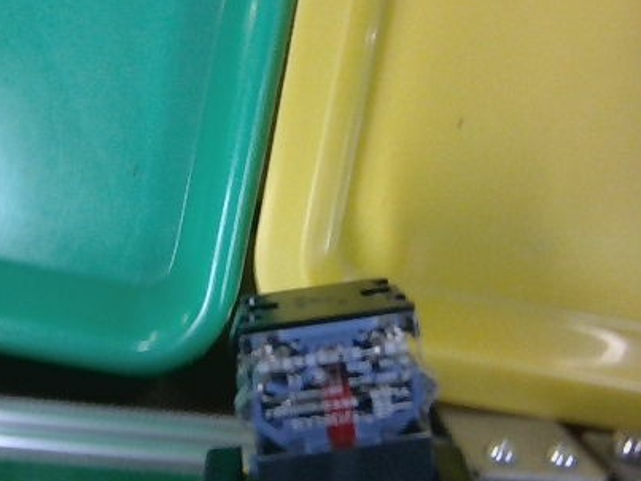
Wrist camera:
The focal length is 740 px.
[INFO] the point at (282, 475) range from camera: 13 cm
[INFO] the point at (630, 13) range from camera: 23 cm
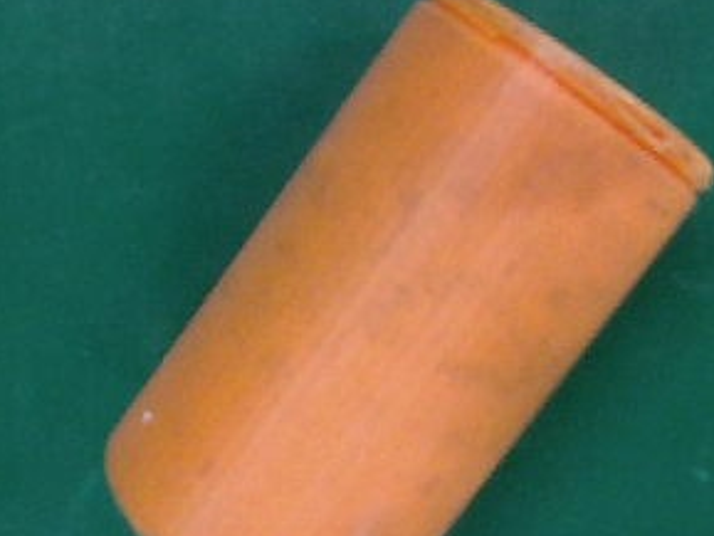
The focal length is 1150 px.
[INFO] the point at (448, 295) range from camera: 14 cm
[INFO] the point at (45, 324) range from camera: 18 cm
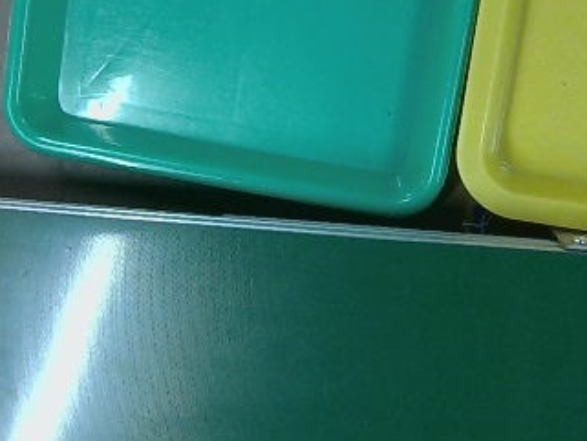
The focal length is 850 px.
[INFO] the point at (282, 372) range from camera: 45 cm
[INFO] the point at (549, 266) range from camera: 42 cm
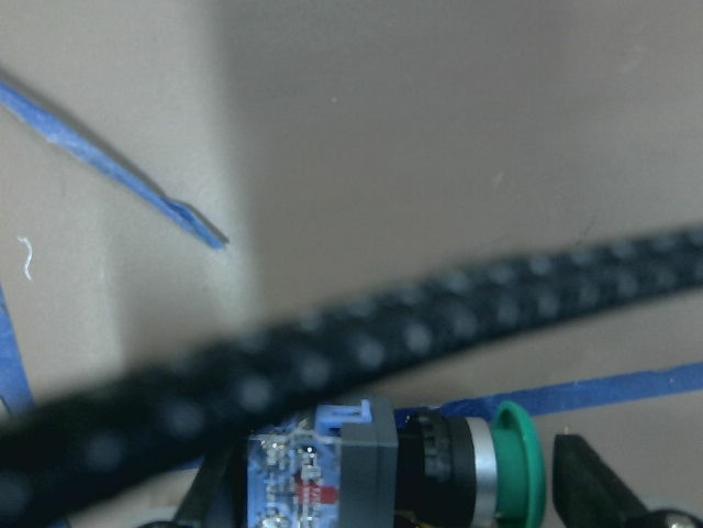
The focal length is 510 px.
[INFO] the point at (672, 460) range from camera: 17 cm
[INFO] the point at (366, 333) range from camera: 15 cm
